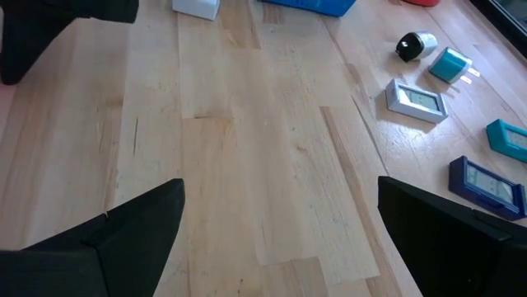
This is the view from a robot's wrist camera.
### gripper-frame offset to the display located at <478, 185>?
right 7.5 inches, down 2.5 inches, forward 4.8 inches

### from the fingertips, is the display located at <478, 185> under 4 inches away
no

